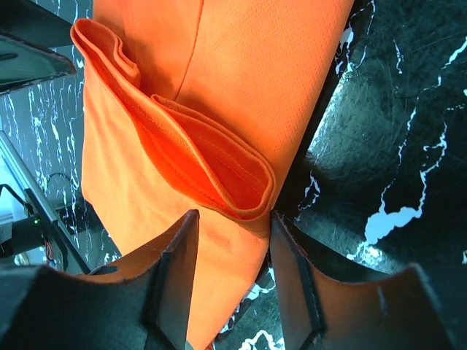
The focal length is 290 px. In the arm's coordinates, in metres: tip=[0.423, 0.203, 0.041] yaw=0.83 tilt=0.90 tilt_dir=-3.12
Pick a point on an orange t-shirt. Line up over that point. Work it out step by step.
Orange t-shirt: at (201, 89)
Spot straight below the gripper: (233, 215)
Offset right in the picture: about -0.035 m
Offset up in the picture: about 0.065 m
Picture right, in the arm's axes = (cos(yaw), sin(yaw)) = (cos(0.83), sin(0.83)) = (0.675, 0.738)
Picture up, in the arm's axes = (-sin(yaw), cos(yaw)) = (-0.738, 0.675)
Move = offset right * picture right + offset up * picture up = -0.035 * (0.675, 0.738) + 0.065 * (-0.738, 0.675) = (-0.072, 0.018) m
Target = tip + move = (0.423, 0.203) + (-0.072, 0.018) = (0.351, 0.221) m
Distance to move = sqrt((-0.072)^2 + 0.018^2) = 0.074 m
Lined up to begin with (within 0.02 m)? 0.074 >= 0.02, so no
